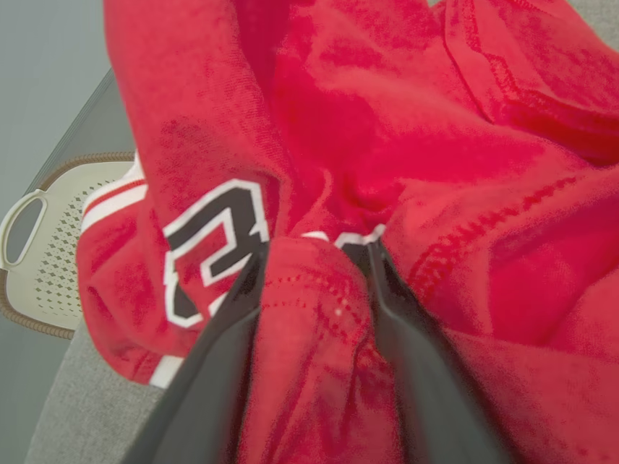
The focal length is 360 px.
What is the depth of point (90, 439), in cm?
14.4
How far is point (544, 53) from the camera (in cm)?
14.2
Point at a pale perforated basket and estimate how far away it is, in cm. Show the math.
Pixel: (36, 277)
Edges: (23, 325), (78, 157)
Size in pixels = sqrt((78 - 23)^2 + (325 - 157)^2) = 177 px
Actual size ≈ 23.6 cm
Depth = focal length * actual size / size in pixels = 360 * 23.6 / 177 = 48.0 cm
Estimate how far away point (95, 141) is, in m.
0.685
